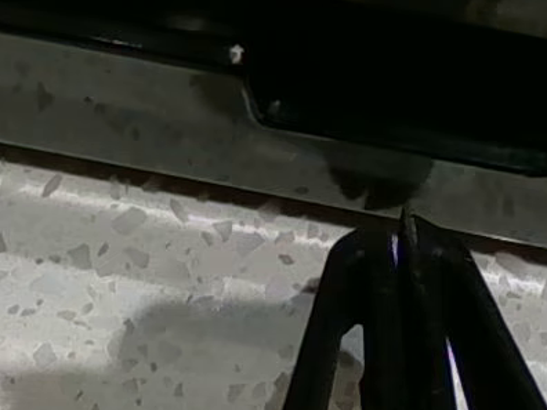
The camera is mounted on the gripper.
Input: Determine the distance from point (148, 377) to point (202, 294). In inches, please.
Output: Somewhere around 0.7 in.
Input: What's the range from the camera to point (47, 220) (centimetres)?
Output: 16.8 cm from the camera.
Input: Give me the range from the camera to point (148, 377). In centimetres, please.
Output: Approximately 15.6 cm.
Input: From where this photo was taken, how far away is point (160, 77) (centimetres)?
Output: Looks like 12.2 cm.
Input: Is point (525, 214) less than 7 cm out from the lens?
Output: no
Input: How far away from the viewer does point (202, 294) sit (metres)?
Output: I'd estimate 0.161 m.
